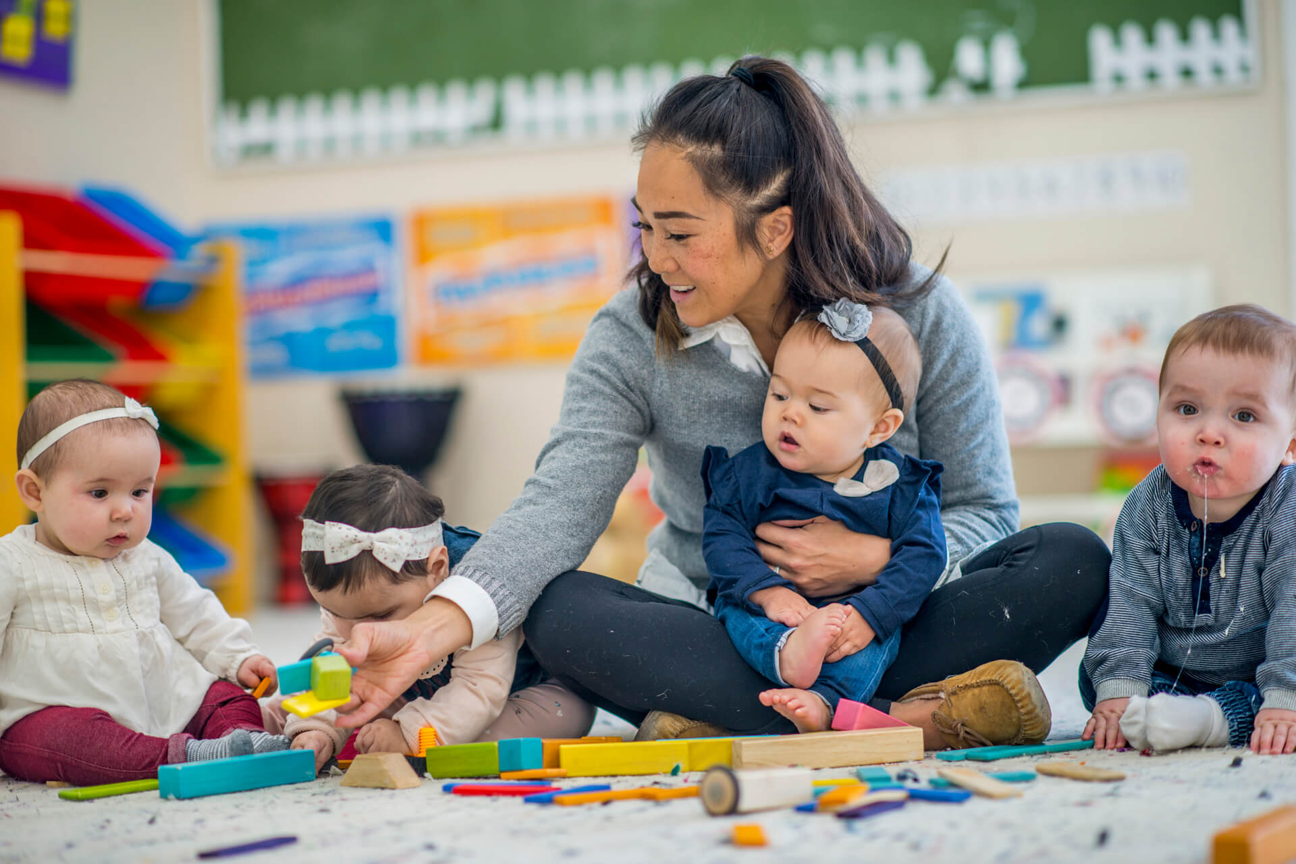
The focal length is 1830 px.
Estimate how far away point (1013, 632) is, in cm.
155.5
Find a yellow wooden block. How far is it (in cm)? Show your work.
Location: (624, 758)
Opposite edges: (559, 761), (687, 755)
Apparent size = sqrt((687 - 559)**2 + (761 - 755)**2) = 128 px
True size ~ 10.3 cm
Depth = focal length * true size / apparent size = 1830 * 10.3 / 128 = 147.3 cm
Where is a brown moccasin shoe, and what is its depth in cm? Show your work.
Location: (989, 706)
Opposite edges: (900, 700), (1051, 711)
Apparent size = sqrt((1051 - 900)**2 + (711 - 700)**2) = 151 px
True size ~ 12.5 cm
Depth = focal length * true size / apparent size = 1830 * 12.5 / 151 = 151.5 cm
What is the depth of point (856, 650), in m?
1.523
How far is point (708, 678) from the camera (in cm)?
153.7
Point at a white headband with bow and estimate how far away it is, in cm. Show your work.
Location: (368, 541)
Opposite edges: (302, 539), (442, 544)
Apparent size = sqrt((442 - 302)**2 + (544 - 539)**2) = 140 px
True size ~ 11.7 cm
Depth = focal length * true size / apparent size = 1830 * 11.7 / 140 = 152.9 cm
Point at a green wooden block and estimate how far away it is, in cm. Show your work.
Location: (1025, 750)
Opposite edges: (967, 757), (1093, 744)
Apparent size = sqrt((1093 - 967)**2 + (757 - 744)**2) = 127 px
True size ~ 10.2 cm
Depth = focal length * true size / apparent size = 1830 * 10.2 / 127 = 147.0 cm
